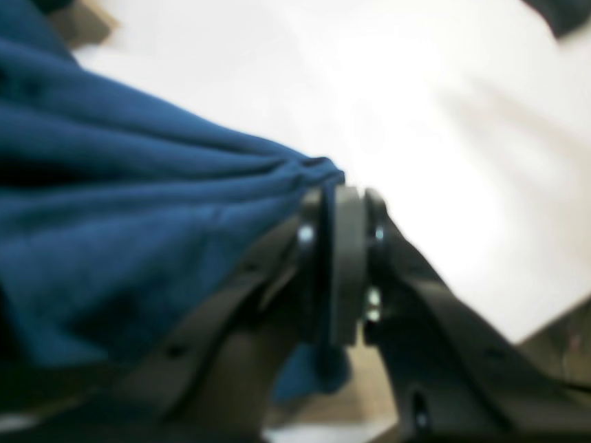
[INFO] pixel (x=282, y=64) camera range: 0.225 meters
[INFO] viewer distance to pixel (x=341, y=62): 0.236 meters
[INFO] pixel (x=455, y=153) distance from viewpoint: 0.240 meters
